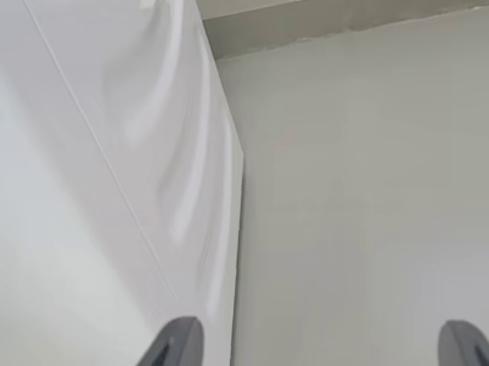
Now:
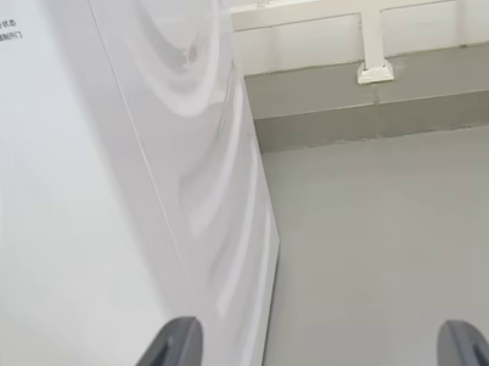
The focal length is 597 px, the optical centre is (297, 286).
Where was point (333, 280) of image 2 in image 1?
[307, 195]
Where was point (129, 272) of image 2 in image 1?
[44, 197]
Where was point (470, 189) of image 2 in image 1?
[451, 82]
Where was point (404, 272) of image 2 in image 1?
[385, 181]
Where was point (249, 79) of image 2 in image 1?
out of view
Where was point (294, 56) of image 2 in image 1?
out of view
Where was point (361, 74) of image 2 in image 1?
out of view
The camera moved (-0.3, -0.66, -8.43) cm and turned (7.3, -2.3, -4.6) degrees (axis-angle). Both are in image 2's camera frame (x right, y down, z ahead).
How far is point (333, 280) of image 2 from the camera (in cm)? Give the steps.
In image 1: (307, 195)
Lens distortion: small
Without the rotation = (307, 195) rotated by (-7.3, 2.3, 4.6) degrees = (335, 274)
Parallax in y = 274 − 280 = -6 px, too small to triangulate
Estimated depth ≈ 84.2 cm
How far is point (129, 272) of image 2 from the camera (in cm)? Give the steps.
In image 1: (44, 197)
Lens distortion: small
Without the rotation = (44, 197) rotated by (-7.3, 2.3, 4.6) degrees = (79, 256)
Parallax in x = 79 − 129 = -50 px
Pixels from centre = 79 − 297 = -218 px
Depth = (focal length × move right − pixels from centre × move ahead) ÷ parallax = (597 × (-0.3) − (-218) × (-8.43)) ÷ (-50) = (-179.1 − 1837.74) ÷ (-50) = -2016.84 ÷ (-50) = 40.3 cm
